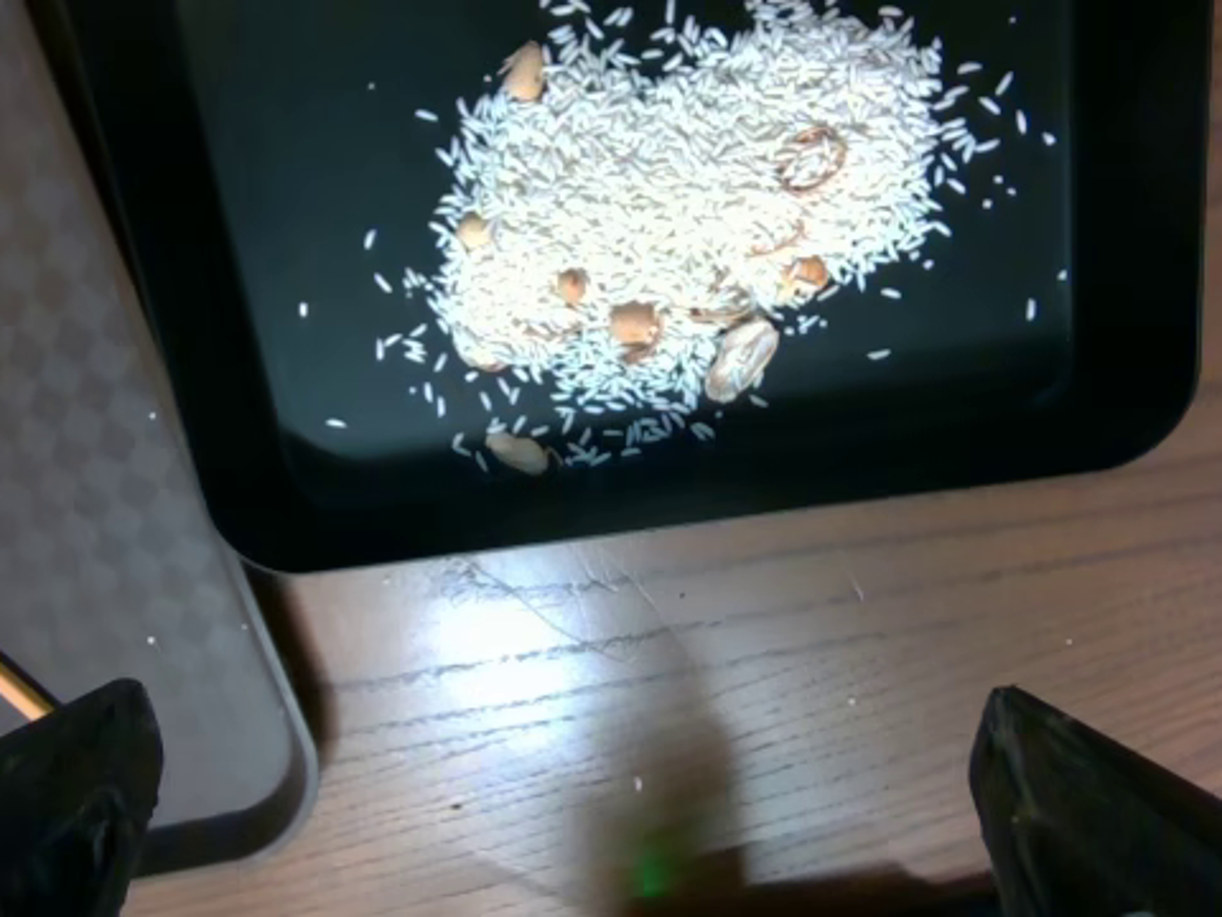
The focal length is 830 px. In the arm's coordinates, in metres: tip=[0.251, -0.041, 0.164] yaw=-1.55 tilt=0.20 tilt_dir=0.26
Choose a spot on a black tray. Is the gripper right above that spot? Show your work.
Black tray: pixel (266, 156)
Where the gripper would land: (584, 436)
Error right in the image ~ -0.096 m
Error up in the image ~ 0.085 m
Image right, in the arm's axes = (cos(yaw), sin(yaw)) = (cos(-1.55), sin(-1.55)) = (0.021, -1.000)
Image up, in the arm's axes = (-sin(yaw), cos(yaw)) = (1.000, 0.021)
Move = error right * image right + error up * image up = -0.096 * (0.021, -1.000) + 0.085 * (1.000, 0.021) = (0.083, 0.098) m
Target = tip + move = (0.251, -0.041) + (0.083, 0.098) = (0.334, 0.057) m
Length of the move = sqrt(0.083**2 + 0.098**2) = 0.128 m
Lined up (within 0.02 m)? 0.128 >= 0.02, so no
